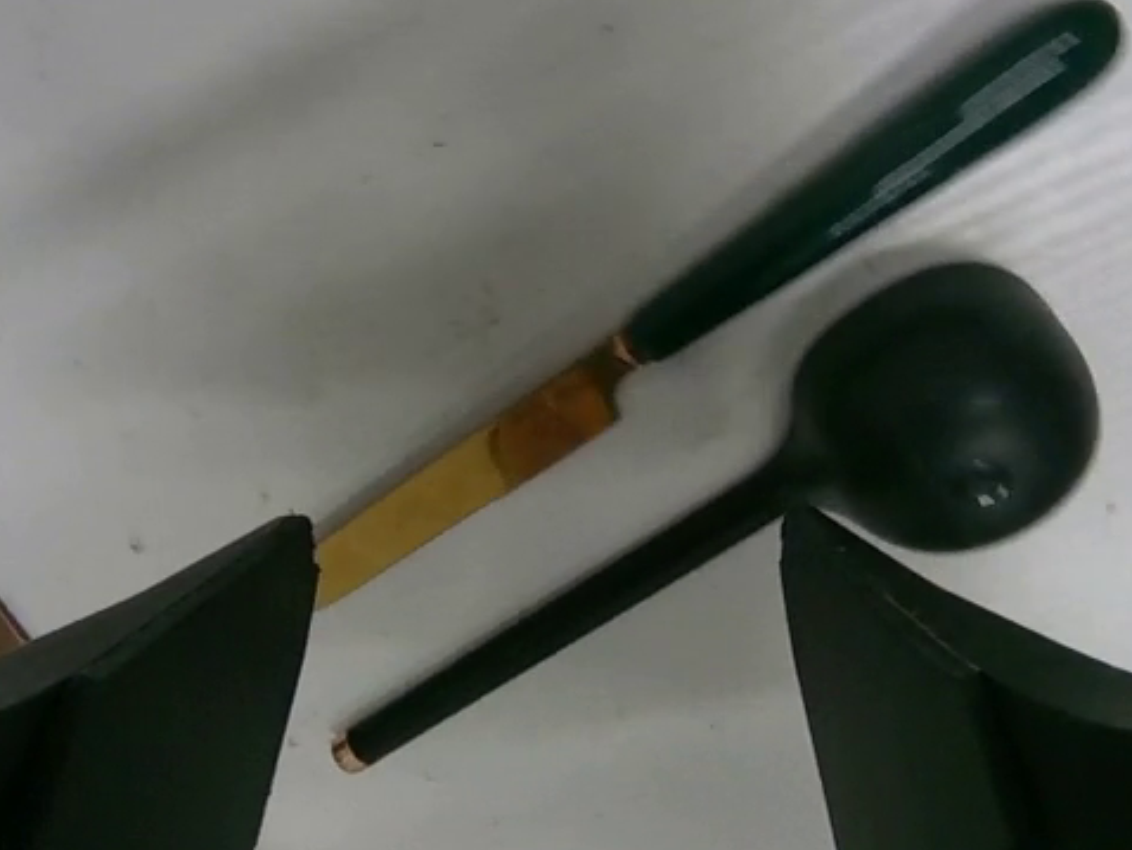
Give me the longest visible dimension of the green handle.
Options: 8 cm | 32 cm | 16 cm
8 cm

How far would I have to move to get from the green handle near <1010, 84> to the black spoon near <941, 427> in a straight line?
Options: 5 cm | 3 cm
5 cm

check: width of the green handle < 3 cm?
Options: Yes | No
Yes

